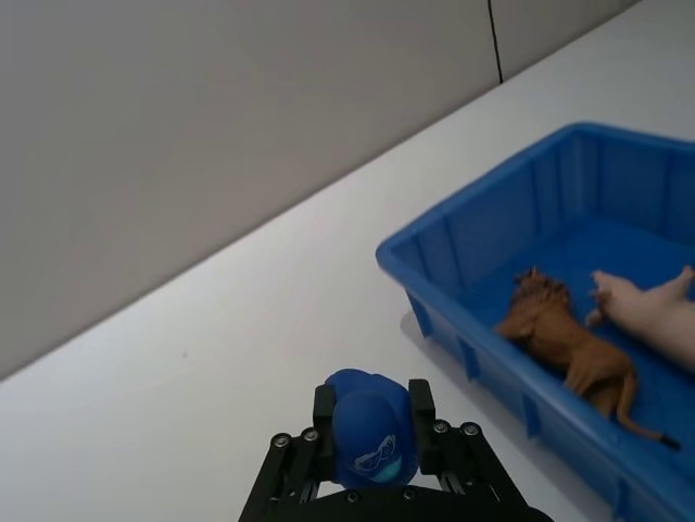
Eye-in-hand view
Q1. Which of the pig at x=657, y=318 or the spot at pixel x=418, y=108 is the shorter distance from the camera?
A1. pig at x=657, y=318

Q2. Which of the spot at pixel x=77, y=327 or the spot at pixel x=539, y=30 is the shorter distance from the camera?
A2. spot at pixel x=77, y=327

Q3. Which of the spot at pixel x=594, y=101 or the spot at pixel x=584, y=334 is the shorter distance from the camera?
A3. spot at pixel x=584, y=334

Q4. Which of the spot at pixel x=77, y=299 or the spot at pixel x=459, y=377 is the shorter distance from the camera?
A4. spot at pixel x=459, y=377

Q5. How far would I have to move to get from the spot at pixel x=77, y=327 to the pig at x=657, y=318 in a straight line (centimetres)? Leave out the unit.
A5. 50.8

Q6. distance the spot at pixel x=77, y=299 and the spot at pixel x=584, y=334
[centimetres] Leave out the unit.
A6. 46.5

